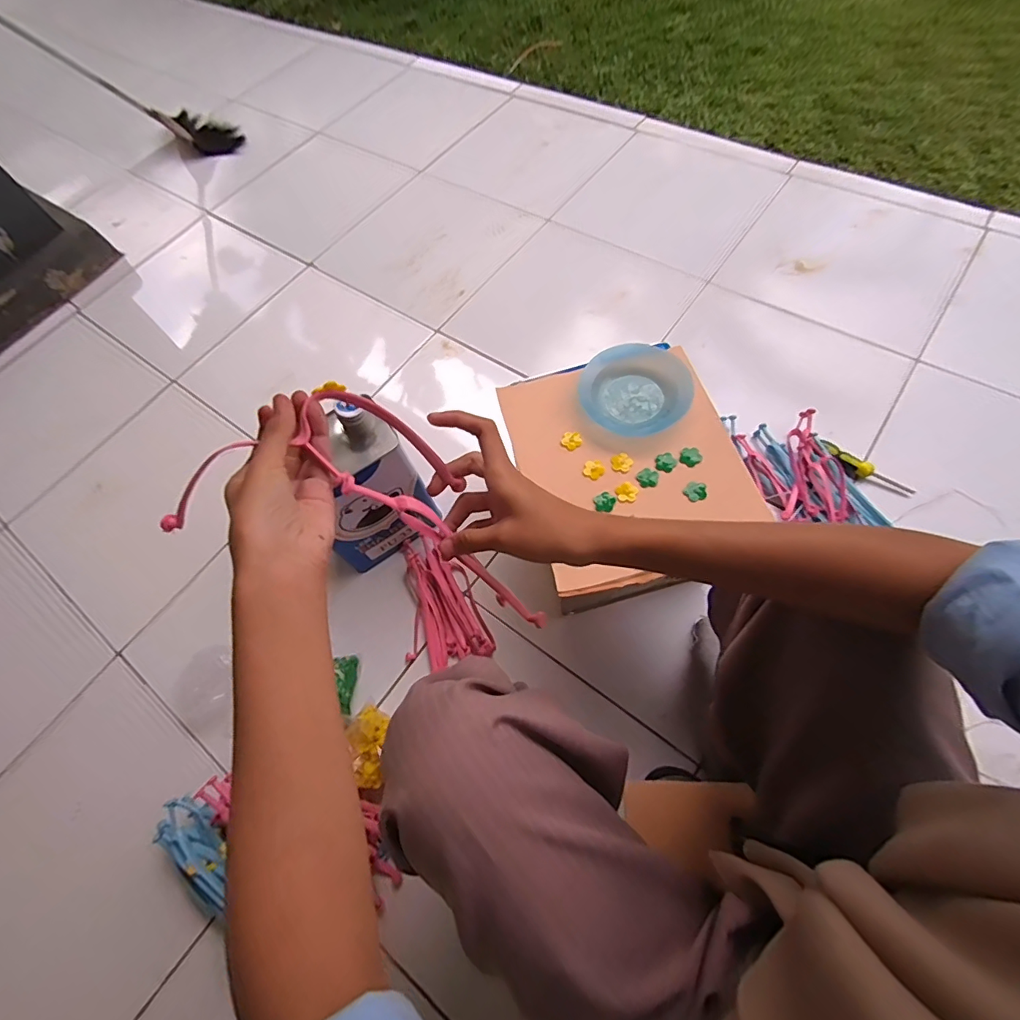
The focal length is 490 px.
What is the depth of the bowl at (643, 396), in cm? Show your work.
Opposite edges: (578, 391), (694, 391)
Real size ≈ 13.6 cm
Size in the image = 694 - 578 = 116 px
Distance from the camera = focal length × real size / size in the image = 490 × 13.6 / 116 = 57.4 cm
